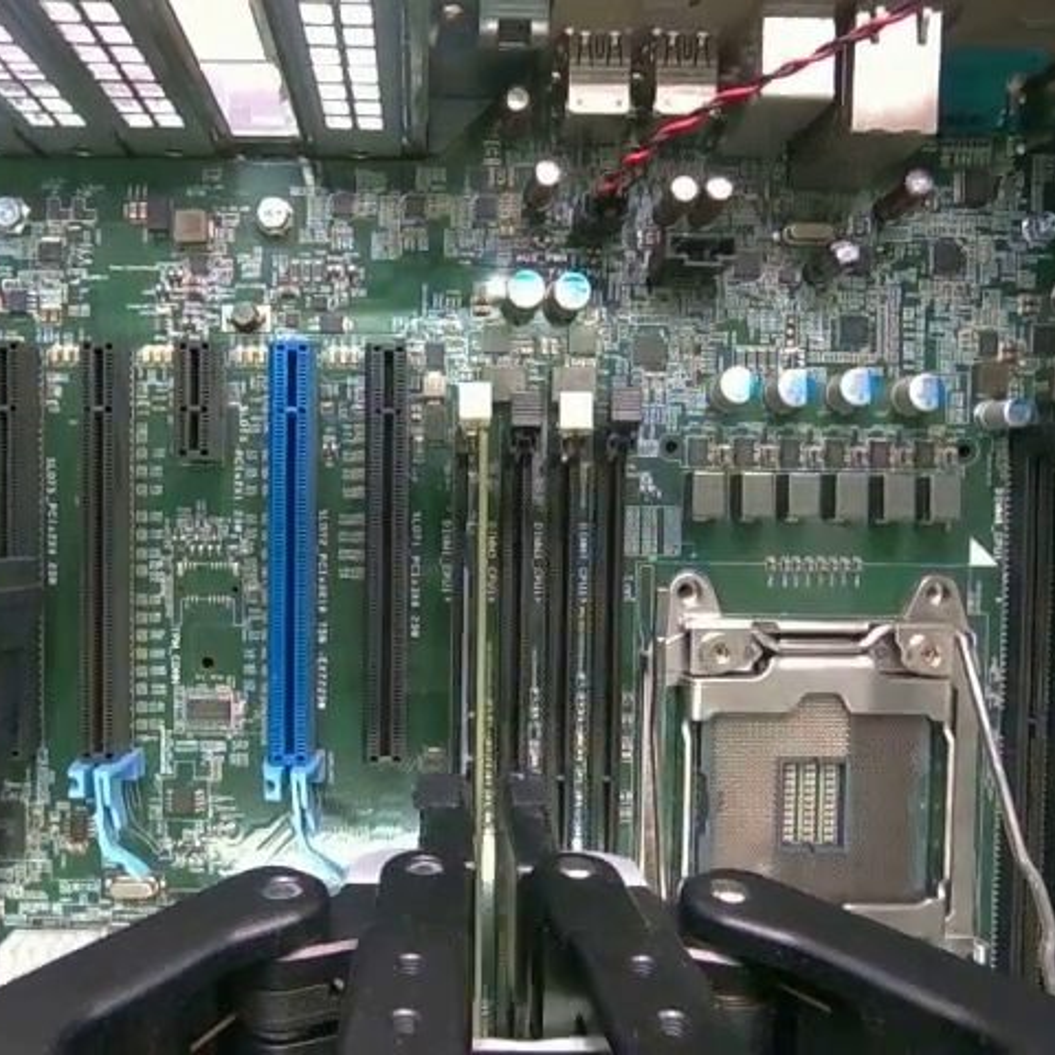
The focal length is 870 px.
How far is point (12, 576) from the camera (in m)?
0.171
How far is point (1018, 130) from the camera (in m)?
0.192
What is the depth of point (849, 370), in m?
0.185
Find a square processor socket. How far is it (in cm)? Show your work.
Position in the image: (827, 735)
Opposite edges: (687, 760), (977, 765)
Apparent size = sqrt((977 - 687)**2 + (765 - 760)**2) = 290 px
True size ~ 6.6 cm
Depth = focal length * true size / apparent size = 870 * 6.6 / 290 = 19.8 cm
